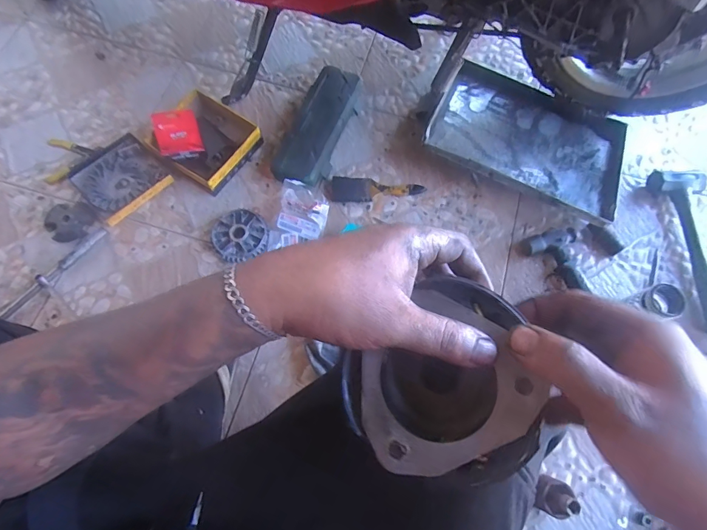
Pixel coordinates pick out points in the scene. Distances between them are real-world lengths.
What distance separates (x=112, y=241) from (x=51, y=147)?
0.27m

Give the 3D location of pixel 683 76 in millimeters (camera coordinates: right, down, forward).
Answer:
(597, -341, 739)

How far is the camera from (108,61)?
0.91m

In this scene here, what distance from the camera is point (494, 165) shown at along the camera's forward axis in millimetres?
816

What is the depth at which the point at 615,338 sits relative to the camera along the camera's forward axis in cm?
21.0

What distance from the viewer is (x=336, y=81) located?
0.86 meters

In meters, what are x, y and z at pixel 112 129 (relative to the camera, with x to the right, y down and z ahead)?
(-0.499, -0.281, 0.847)

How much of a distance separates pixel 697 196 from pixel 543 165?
1.062 ft

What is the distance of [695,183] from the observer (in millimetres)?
823

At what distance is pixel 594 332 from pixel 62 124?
3.438ft

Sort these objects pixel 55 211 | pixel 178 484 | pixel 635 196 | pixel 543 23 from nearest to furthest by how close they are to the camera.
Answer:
pixel 178 484
pixel 543 23
pixel 55 211
pixel 635 196

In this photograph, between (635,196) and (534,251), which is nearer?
(534,251)

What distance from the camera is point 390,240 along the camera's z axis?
218 mm

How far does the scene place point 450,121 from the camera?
2.772ft

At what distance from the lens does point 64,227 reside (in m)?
0.77

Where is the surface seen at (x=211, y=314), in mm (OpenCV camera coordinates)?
(-70, 24, 202)

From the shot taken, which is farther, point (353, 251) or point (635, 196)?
point (635, 196)

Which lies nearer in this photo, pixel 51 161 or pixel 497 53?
pixel 51 161

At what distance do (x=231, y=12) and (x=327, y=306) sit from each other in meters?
1.01

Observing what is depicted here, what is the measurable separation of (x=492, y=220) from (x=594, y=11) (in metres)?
0.37

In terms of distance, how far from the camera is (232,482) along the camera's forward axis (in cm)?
31.3

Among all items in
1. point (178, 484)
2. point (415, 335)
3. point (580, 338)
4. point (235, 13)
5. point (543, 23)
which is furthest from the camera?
point (235, 13)

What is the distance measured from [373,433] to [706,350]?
2.763ft
